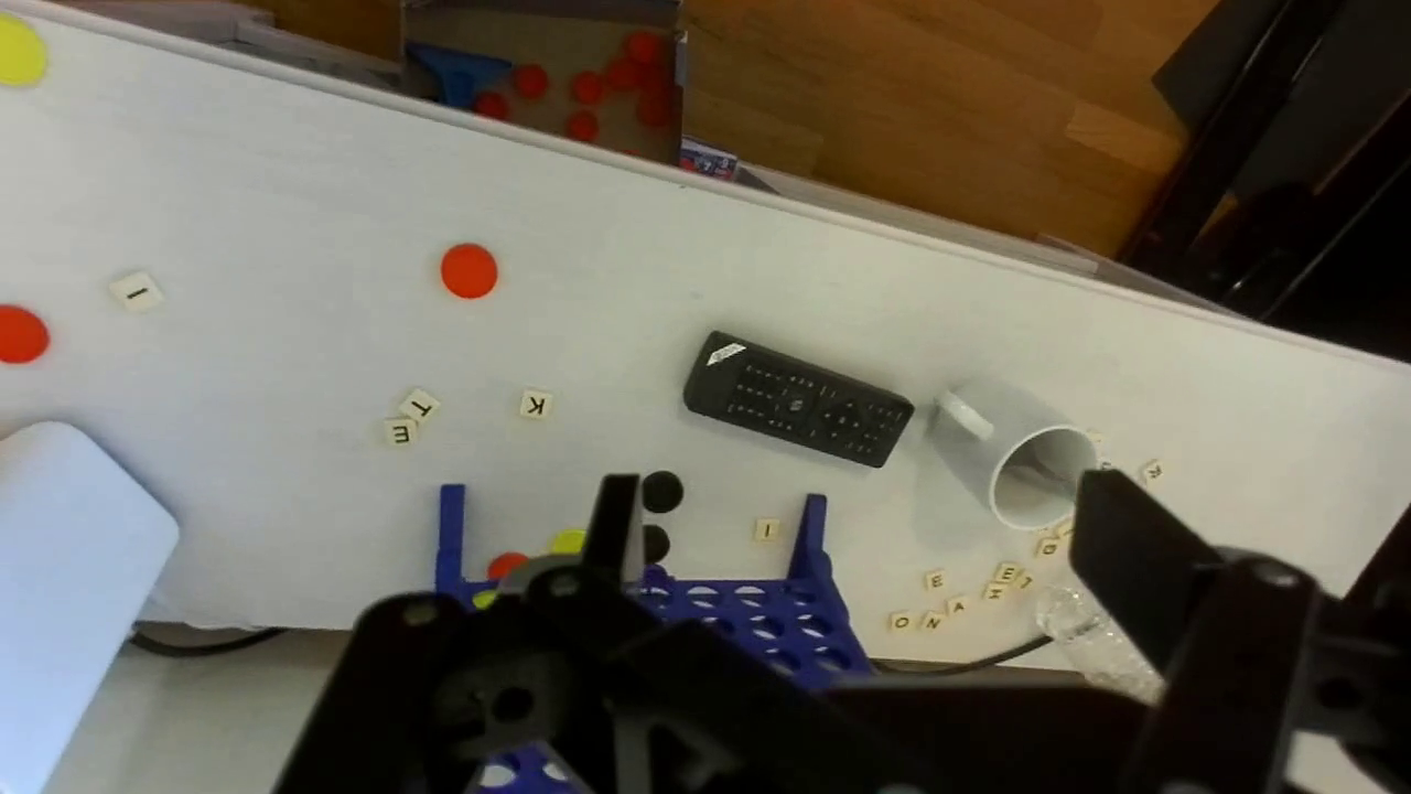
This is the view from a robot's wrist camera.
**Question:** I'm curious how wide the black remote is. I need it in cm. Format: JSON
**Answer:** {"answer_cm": 5.5}

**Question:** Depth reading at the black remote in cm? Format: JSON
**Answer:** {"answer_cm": 53.6}

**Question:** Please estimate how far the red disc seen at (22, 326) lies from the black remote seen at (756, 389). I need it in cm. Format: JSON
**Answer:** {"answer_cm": 41.7}

